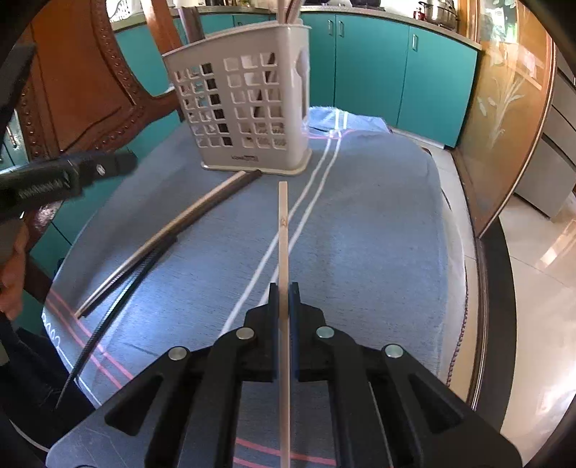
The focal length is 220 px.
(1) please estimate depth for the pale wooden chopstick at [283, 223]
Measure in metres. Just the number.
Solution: 0.157
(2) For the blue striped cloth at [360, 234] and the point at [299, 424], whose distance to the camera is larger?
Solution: blue striped cloth at [360, 234]
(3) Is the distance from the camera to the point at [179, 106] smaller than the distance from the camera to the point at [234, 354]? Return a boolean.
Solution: false
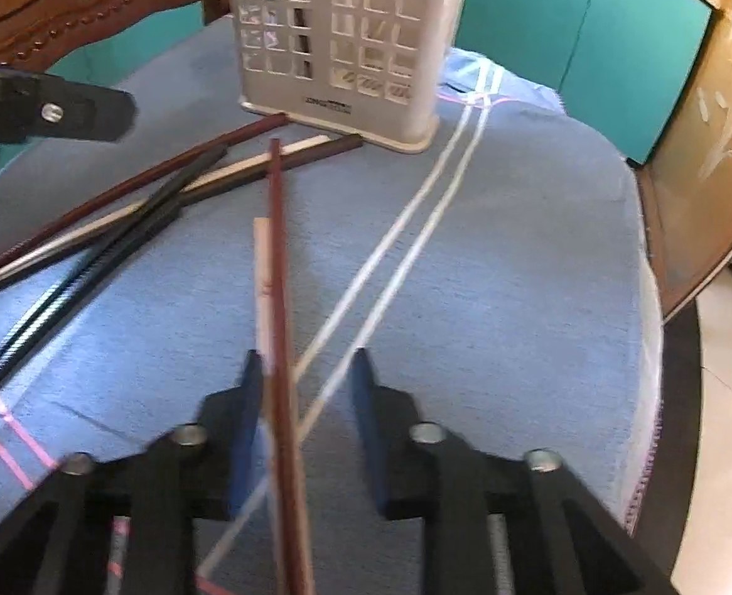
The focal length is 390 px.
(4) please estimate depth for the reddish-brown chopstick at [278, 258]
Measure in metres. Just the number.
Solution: 0.158
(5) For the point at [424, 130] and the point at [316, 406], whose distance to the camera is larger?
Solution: point at [424, 130]
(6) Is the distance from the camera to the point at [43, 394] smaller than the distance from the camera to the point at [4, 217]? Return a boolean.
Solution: true
